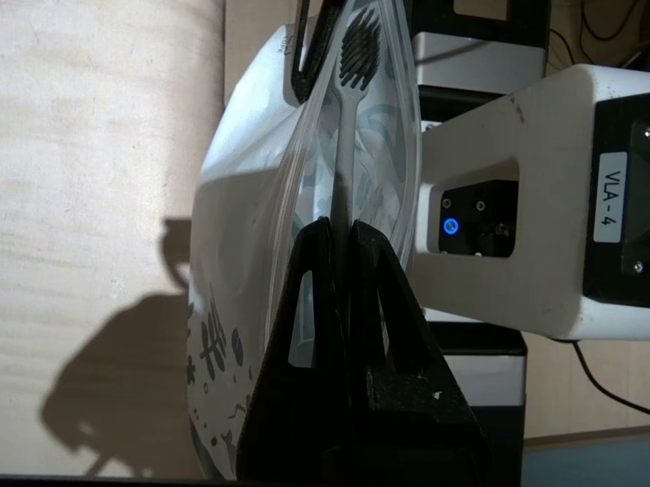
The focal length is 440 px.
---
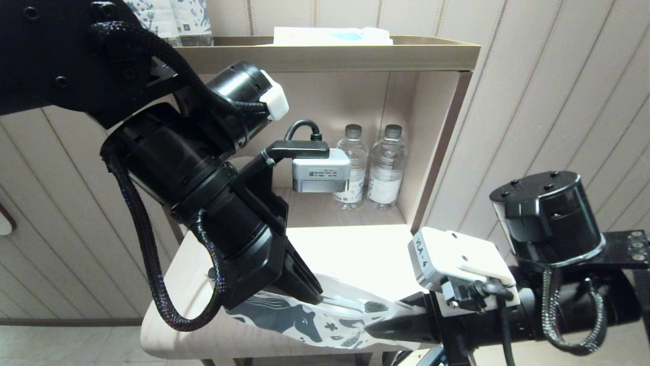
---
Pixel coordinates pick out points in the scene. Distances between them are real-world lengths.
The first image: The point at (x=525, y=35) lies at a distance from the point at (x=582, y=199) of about 313 mm.
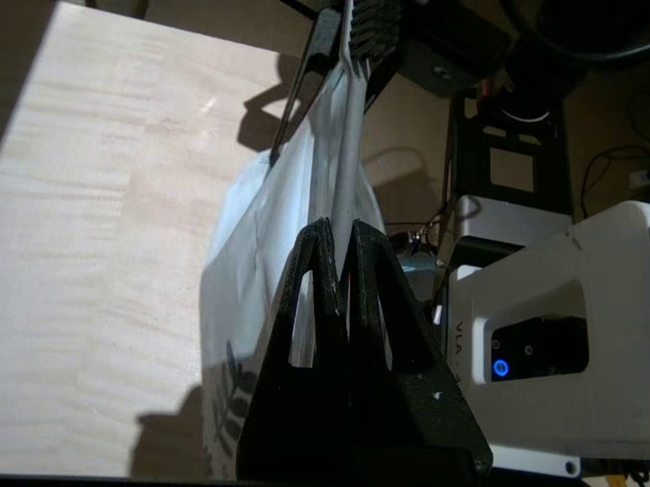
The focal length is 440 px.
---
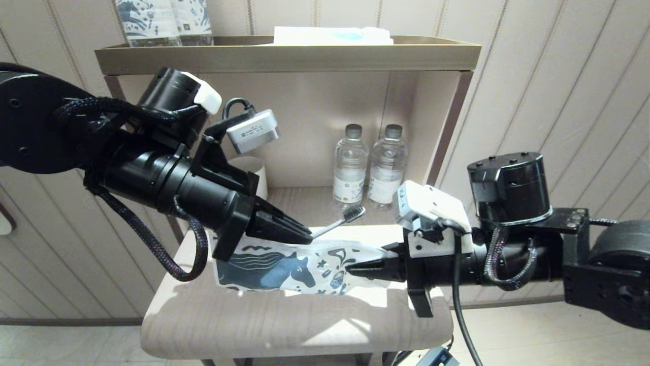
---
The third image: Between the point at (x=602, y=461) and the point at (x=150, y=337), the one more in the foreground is the point at (x=150, y=337).
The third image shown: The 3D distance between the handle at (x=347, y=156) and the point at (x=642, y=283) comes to 213 mm.
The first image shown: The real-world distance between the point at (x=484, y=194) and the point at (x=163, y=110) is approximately 337 mm.
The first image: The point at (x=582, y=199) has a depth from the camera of 211 mm.
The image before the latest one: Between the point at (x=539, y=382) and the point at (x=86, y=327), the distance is 301 mm.
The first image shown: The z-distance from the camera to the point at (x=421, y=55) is 426 mm.
